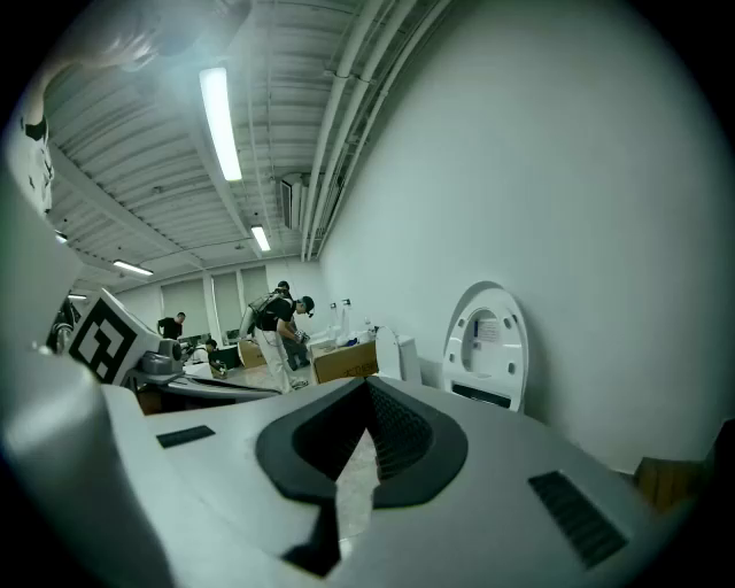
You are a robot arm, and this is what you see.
camera depth of point [384, 224] = 1.6 m
camera depth of point [210, 263] = 3.5 m
camera depth of point [369, 172] = 1.6 m
camera depth of point [252, 372] = 3.1 m
